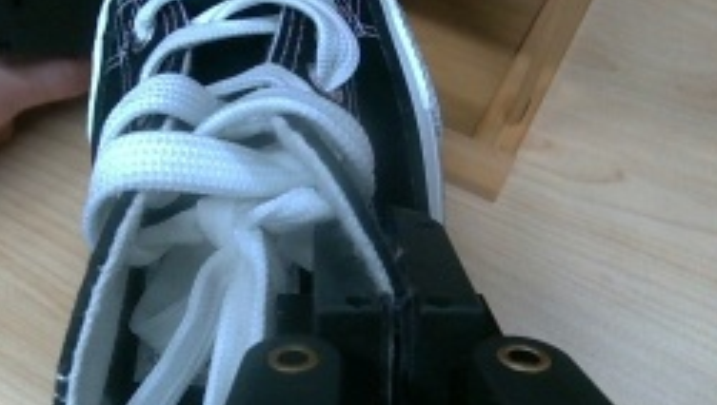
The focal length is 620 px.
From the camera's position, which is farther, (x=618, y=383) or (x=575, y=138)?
(x=575, y=138)

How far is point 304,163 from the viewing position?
10.7cm

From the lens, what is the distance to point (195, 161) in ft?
0.327

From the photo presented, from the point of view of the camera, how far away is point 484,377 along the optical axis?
0.070 metres

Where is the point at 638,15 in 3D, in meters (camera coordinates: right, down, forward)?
(0.140, -0.094, 0.329)

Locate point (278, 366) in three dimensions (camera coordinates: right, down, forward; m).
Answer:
(-0.009, 0.019, 0.072)

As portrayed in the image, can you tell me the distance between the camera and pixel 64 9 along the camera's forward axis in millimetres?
219

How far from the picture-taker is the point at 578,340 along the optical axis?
0.246 meters

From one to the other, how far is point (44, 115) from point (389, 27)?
207 mm

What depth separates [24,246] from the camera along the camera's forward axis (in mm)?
256

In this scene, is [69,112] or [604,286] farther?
[69,112]

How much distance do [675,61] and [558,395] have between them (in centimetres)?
29.4

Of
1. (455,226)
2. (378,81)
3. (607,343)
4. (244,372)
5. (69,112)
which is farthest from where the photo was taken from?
(69,112)

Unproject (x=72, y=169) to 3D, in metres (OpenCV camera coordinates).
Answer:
(-0.131, -0.015, 0.275)

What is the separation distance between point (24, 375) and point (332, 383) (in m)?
0.212

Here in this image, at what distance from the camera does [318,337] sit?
77mm

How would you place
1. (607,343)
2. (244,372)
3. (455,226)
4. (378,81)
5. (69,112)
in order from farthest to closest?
(69,112) → (455,226) → (607,343) → (378,81) → (244,372)

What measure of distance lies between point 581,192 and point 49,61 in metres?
0.228

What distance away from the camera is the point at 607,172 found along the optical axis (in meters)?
0.283

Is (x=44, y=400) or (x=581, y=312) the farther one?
(x=581, y=312)

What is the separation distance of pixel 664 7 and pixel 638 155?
95mm

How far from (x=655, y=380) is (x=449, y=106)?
142 millimetres

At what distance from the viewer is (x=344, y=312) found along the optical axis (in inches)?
3.14
